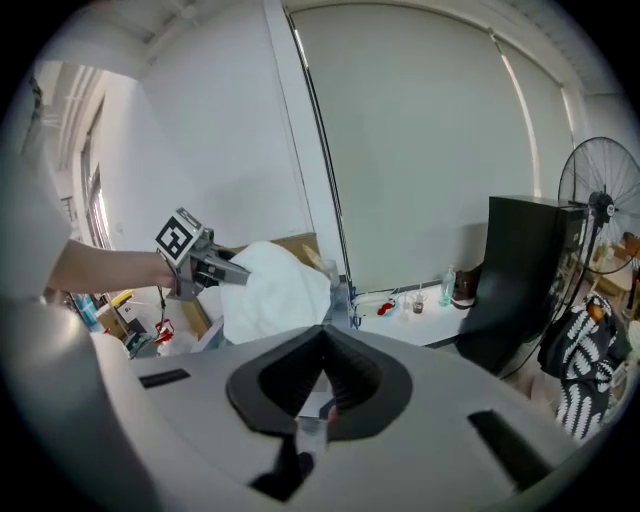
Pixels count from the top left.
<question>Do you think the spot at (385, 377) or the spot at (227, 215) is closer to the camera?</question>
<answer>spot at (385, 377)</answer>
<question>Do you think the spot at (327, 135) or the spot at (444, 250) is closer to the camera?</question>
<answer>spot at (327, 135)</answer>
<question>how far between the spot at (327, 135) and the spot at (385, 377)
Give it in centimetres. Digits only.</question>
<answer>90.5</answer>
